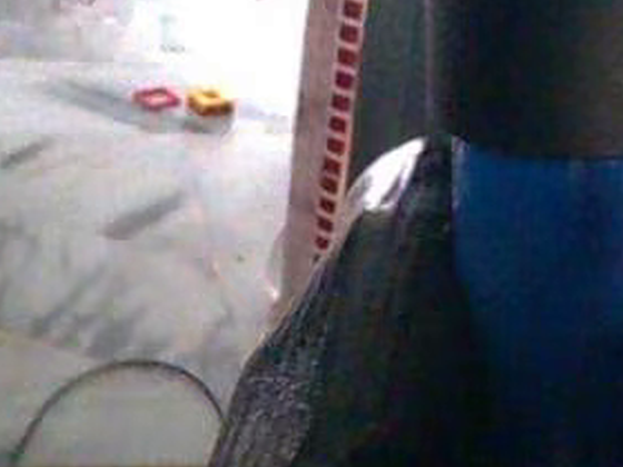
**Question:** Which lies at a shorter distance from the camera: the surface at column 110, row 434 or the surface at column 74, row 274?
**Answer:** surface at column 110, row 434

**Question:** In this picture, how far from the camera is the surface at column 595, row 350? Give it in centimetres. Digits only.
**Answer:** 6.7

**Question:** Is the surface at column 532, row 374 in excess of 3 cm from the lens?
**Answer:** Yep.

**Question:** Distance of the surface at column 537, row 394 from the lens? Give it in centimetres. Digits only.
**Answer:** 7.0

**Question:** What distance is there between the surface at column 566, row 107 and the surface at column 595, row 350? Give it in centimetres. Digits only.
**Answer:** 2.0

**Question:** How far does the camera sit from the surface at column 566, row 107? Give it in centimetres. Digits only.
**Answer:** 5.8

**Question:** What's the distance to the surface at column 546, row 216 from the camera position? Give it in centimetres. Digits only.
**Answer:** 6.2

